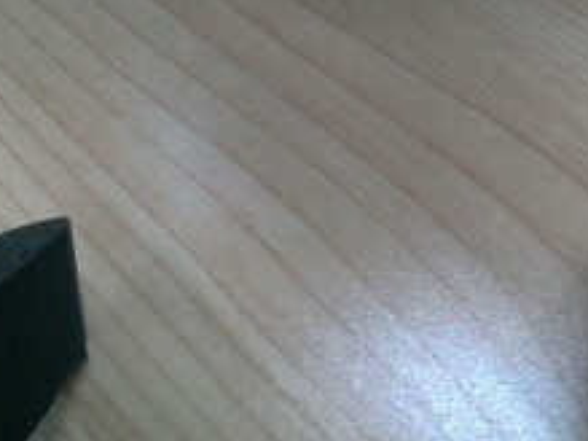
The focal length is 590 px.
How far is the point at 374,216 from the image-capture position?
108 millimetres

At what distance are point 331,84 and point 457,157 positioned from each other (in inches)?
1.18

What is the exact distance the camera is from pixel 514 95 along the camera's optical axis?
0.388 ft

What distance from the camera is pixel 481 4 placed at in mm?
129

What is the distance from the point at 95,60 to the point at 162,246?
0.046 m

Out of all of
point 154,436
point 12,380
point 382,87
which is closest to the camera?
point 12,380

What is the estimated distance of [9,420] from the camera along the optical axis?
69 mm

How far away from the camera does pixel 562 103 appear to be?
0.117 m

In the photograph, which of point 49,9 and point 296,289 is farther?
point 49,9

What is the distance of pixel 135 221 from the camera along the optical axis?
0.109m

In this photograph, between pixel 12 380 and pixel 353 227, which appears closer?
pixel 12 380

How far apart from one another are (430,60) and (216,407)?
0.081m

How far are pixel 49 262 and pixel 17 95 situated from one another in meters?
0.060

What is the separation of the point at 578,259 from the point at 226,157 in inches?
2.68

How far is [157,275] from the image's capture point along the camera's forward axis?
0.344ft

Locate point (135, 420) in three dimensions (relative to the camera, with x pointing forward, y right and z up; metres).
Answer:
(0.095, -0.025, -0.032)

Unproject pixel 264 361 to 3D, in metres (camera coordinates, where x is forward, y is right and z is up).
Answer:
(0.098, -0.005, -0.023)

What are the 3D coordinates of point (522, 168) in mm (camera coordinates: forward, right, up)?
(111, 44, 10)

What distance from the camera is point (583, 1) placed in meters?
0.128

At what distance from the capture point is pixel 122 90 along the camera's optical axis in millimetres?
121

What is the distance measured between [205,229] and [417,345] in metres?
0.043

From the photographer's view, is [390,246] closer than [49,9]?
Yes

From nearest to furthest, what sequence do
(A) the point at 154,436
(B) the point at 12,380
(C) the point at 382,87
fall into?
(B) the point at 12,380, (A) the point at 154,436, (C) the point at 382,87
